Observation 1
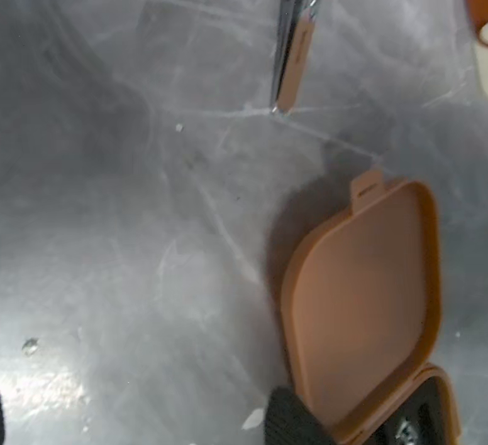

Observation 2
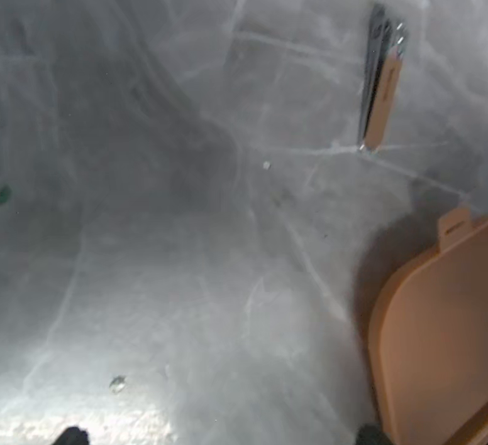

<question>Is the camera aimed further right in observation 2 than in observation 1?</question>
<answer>no</answer>
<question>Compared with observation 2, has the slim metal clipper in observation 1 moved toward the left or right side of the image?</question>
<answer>left</answer>
